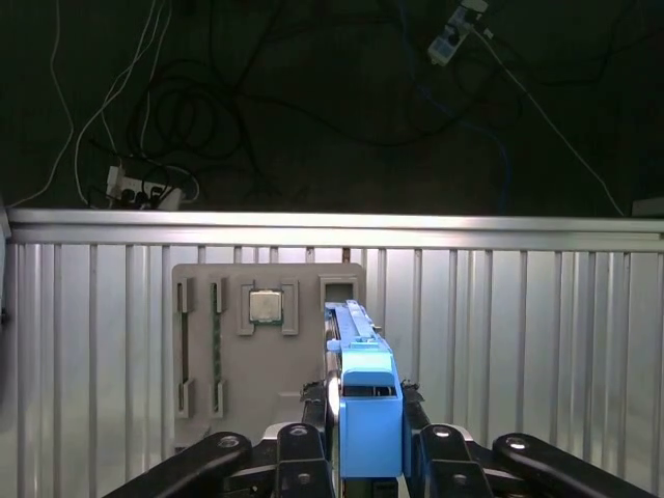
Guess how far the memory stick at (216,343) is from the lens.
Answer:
About 42.9 cm
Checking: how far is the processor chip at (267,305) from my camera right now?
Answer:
About 43.2 cm
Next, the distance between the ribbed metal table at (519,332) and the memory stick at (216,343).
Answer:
About 33.2 cm
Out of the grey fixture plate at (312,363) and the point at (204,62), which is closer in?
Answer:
The grey fixture plate at (312,363)
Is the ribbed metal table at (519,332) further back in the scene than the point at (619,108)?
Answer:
Nope
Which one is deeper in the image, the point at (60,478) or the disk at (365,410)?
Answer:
The point at (60,478)
